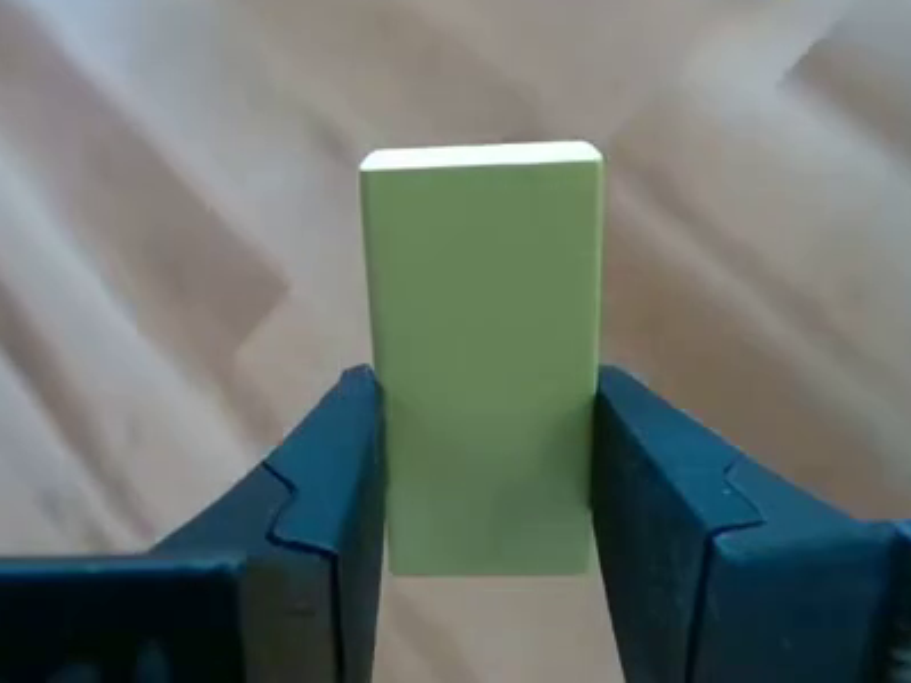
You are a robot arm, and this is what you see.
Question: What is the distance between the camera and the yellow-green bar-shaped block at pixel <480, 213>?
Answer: 9.0 centimeters

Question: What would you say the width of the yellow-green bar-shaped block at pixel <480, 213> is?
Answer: 2.8 centimeters

